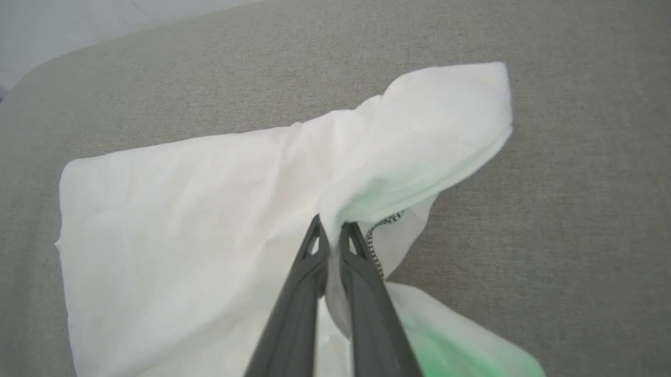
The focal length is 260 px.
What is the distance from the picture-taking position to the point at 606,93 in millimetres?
170

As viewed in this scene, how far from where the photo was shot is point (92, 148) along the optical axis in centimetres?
27.8

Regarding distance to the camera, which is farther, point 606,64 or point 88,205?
point 88,205

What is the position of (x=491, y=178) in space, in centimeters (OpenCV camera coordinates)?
(10.2, -0.6, 16.4)

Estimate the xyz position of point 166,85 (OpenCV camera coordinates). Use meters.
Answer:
(-0.191, -0.116, 0.292)

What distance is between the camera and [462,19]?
0.742 ft

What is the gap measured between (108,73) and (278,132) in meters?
0.309

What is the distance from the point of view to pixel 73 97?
1.110 feet

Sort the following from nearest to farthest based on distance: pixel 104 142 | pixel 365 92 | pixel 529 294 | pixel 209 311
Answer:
pixel 529 294 < pixel 209 311 < pixel 365 92 < pixel 104 142

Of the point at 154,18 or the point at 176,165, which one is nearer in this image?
the point at 176,165

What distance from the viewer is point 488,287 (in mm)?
142

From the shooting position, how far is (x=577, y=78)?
0.179 m

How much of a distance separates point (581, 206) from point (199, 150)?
0.274m

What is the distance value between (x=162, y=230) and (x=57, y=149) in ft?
0.767

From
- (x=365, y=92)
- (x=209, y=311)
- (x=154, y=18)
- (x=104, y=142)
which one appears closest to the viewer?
(x=209, y=311)

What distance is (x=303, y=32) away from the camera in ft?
0.860

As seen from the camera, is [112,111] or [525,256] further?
[112,111]

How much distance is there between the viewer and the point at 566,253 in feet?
0.457

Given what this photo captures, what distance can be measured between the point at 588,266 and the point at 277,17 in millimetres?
339

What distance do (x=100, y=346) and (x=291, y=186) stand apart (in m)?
0.188

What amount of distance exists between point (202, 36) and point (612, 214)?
41.5 cm

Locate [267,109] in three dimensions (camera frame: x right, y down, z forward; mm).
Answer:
(-59, -70, 232)

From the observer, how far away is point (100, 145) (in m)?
0.277
